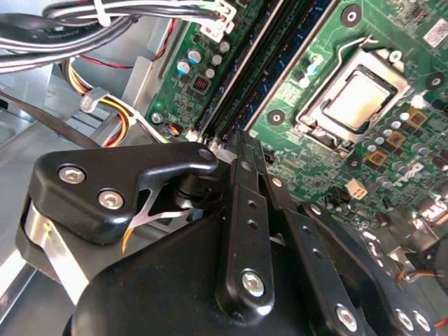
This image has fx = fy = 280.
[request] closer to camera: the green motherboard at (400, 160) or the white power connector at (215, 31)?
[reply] white power connector
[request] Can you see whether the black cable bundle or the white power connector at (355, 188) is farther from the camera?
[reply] white power connector
